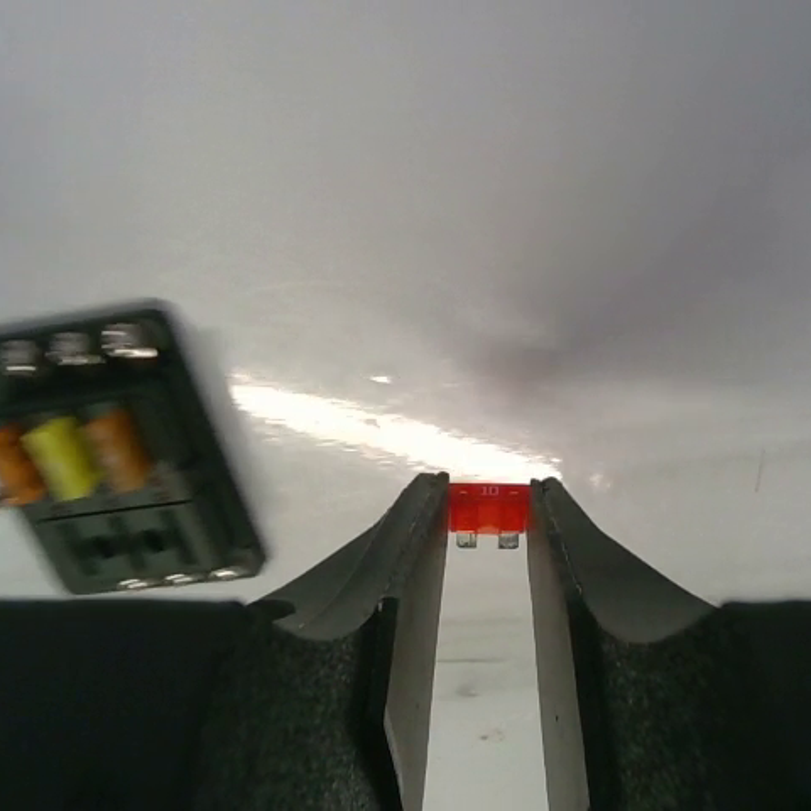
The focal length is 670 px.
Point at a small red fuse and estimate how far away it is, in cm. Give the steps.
Location: (487, 504)
Edge pixels: (488, 534), (490, 483)
Span in the image = √((490 - 488)² + (534 - 483)²) = 51 px
Actual span ≈ 1.1 cm
Depth = focal length · actual span / span in the image = 670 · 1.1 / 51 = 14.5 cm
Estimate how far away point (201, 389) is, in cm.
18.1
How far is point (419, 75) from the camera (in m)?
0.143
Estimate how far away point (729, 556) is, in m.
0.195
